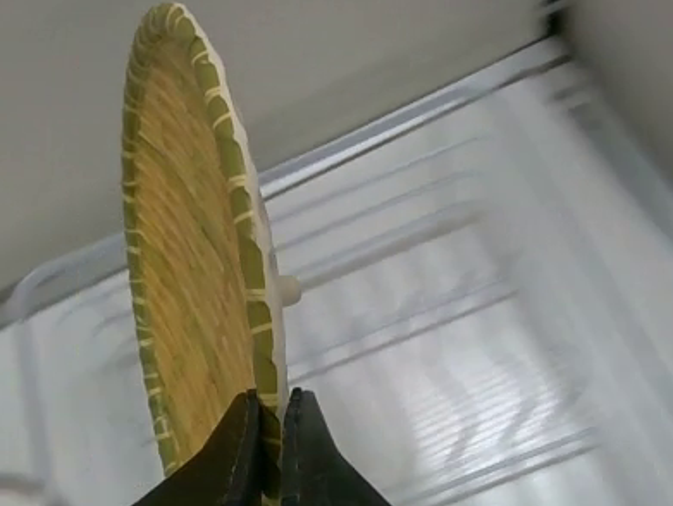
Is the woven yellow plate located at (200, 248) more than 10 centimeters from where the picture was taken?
yep

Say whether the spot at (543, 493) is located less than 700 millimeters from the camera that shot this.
yep

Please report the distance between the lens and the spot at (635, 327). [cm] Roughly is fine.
44 centimeters

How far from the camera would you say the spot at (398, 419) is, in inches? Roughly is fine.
17 inches

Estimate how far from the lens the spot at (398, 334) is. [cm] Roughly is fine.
47 centimeters

